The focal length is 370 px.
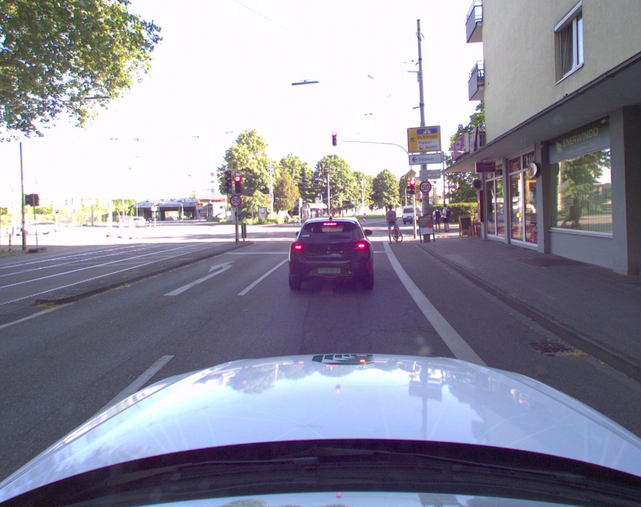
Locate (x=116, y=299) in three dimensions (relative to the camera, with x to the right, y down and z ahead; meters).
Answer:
(-3.71, 0.79, 7.13)

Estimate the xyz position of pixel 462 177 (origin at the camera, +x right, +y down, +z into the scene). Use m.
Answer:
(15.52, -8.21, 38.86)

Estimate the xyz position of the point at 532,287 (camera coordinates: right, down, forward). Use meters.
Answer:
(3.68, 0.57, 6.36)

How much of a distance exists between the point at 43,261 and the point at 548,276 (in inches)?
625

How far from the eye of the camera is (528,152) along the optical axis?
1126cm

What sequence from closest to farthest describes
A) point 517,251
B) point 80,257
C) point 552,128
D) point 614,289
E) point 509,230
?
point 614,289
point 552,128
point 517,251
point 509,230
point 80,257

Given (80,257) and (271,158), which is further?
(271,158)

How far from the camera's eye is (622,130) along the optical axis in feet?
21.6

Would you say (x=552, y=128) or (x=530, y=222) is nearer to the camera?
(x=552, y=128)

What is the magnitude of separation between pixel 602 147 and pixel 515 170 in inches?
193

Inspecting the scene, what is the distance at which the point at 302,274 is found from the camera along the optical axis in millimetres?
7063

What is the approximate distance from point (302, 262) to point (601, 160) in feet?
25.1

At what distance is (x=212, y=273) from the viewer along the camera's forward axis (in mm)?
9828

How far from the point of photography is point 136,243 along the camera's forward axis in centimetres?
2259

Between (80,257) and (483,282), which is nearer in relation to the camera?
(483,282)

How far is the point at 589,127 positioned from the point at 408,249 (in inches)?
308

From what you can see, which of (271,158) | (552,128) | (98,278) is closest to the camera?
(552,128)

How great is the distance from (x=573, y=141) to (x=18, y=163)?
24652 mm

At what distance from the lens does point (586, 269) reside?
25.0ft

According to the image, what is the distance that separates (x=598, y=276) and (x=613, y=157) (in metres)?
2.35

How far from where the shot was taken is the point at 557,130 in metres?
8.57

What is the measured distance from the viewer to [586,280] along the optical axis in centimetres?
658

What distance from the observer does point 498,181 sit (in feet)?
48.1
